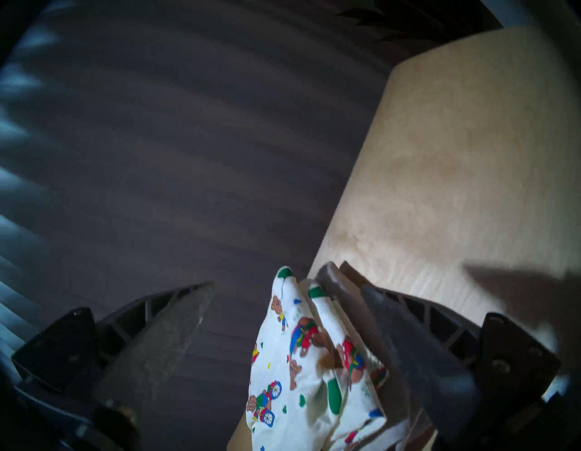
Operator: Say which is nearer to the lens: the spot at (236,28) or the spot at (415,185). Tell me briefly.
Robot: Going with the spot at (415,185).
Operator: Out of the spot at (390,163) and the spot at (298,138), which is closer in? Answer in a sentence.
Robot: It looks like the spot at (390,163) is nearer.
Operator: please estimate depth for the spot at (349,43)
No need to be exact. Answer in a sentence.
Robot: It's 802 mm away.
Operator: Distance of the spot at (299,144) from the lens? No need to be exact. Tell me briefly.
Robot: Maybe 868 mm.
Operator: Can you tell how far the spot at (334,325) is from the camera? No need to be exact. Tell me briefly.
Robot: 206 mm from the camera.
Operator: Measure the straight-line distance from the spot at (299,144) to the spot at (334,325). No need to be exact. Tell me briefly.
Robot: roughly 780 mm
